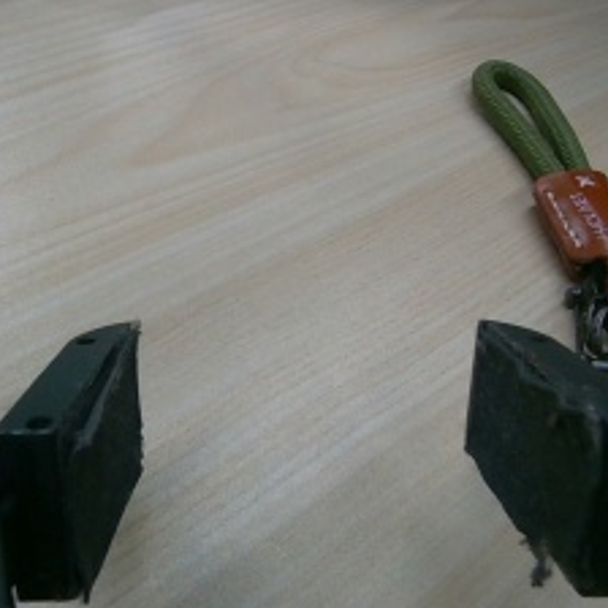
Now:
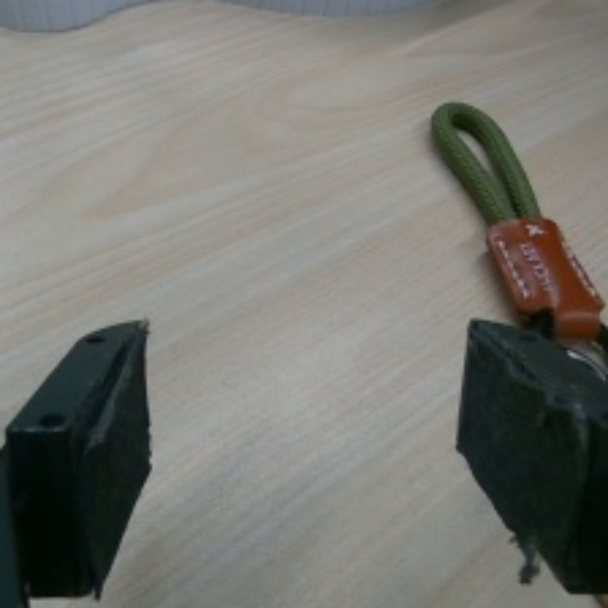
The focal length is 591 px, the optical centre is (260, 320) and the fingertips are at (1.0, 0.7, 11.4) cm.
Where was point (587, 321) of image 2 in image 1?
out of view
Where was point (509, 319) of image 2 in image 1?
[557, 273]
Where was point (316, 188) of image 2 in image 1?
[356, 141]
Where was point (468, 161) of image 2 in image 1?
[511, 118]
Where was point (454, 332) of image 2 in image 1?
[502, 283]
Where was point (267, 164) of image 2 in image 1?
[305, 118]
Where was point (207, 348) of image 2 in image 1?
[247, 293]
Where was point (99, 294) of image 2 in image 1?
[137, 238]
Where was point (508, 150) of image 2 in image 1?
[554, 107]
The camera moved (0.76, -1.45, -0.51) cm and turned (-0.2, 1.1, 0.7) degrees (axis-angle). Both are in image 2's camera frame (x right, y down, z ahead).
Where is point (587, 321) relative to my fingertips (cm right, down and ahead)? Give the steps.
Same point in image 1: out of view, so can't triangulate
Depth ≈ 15.3 cm
Right of the camera = (x - centre x) * depth / focal length = (587 - 260) * 15.3 / 591 = 8.5 cm
Down from the camera = (y - centre y) * depth / focal length = (321 - 320) * 15.3 / 591 = 0.0 cm
From the fingertips = (right, down, depth) - fingertips = (8.5, 0.0, 15.3) - (1.0, 0.7, 11.4) = (7.5, -0.7, 3.9) cm
Between the fingers? no
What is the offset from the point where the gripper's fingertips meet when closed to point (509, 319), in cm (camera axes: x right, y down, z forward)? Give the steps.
Same point in image 1: (557, 273)
Lens distortion: small
With the camera's turn undone = (557, 273) rotated by (0.2, -1.1, -0.7) degrees = (542, 268)
Parallax in y = 268 - 319 = -51 px
Pixels from centre = 268 - 320 = -52 px
Depth = (focal length * move down - pixels from centre * move ahead) / parallax = (591 * (-1.45) - (-52) * (-0.51)) / (-51) = (-856.95 - 26.52) / (-51) = -883.47 / (-51) = 17.3 cm
Right of the camera = (x - centre x) * depth / focal length = (509 - 260) * 17.3 / 591 = 7.3 cm
Down from the camera = (y - centre y) * depth / focal length = (319 - 320) * 17.3 / 591 = 0.0 cm
From the fingertips = (right, down, depth) - fingertips = (7.3, 0.0, 17.3) - (1.0, 0.7, 11.4) = (6.3, -0.7, 5.9) cm
Between the fingers? no
